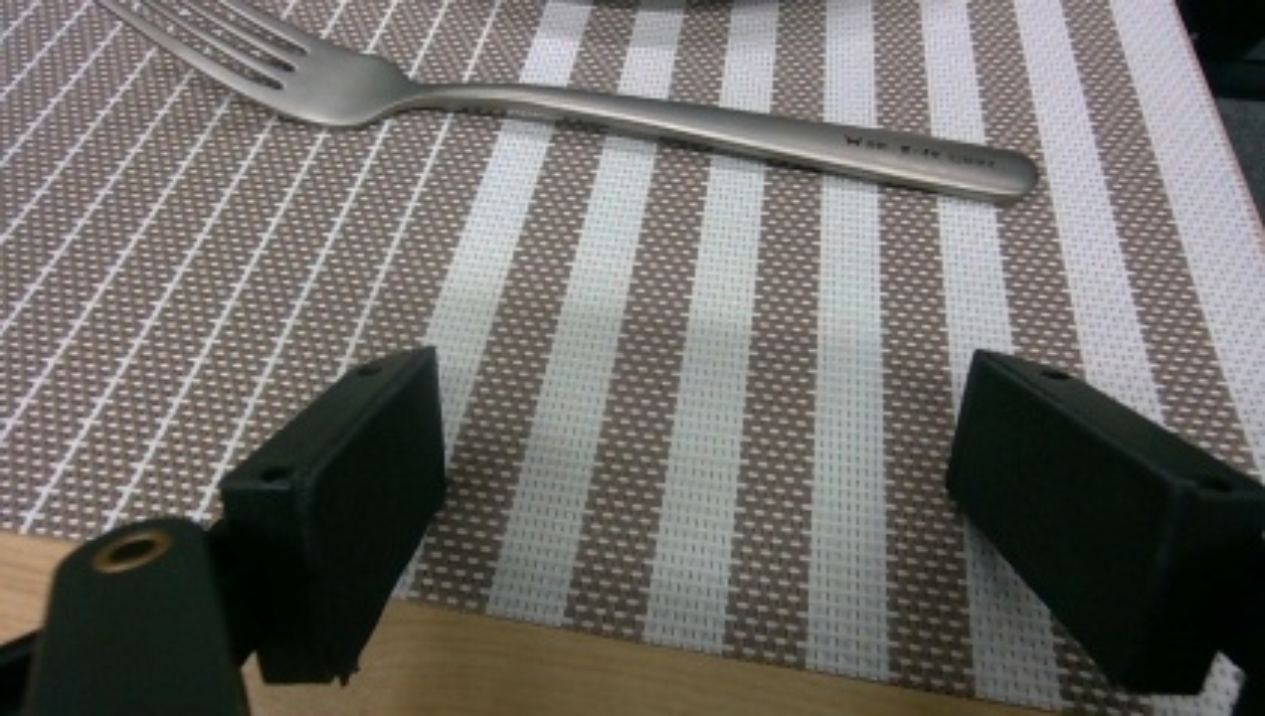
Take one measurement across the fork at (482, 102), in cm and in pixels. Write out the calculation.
Actual size: about 18.8 cm
Endpoints: (147, 37), (997, 202)
Size in the image = sqrt((997 - 147)^2 + (202 - 37)^2) = 866 px
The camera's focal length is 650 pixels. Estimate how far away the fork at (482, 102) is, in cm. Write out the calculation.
Distance from the camera = focal length * actual size / size in the image = 650 * 18.8 / 866 = 14.1 cm
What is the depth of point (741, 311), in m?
0.12
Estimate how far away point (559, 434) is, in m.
0.10
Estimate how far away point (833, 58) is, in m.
0.15
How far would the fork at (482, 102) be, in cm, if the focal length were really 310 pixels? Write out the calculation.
Distance from the camera = focal length * actual size / size in the image = 310 * 18.8 / 866 = 6.7 cm
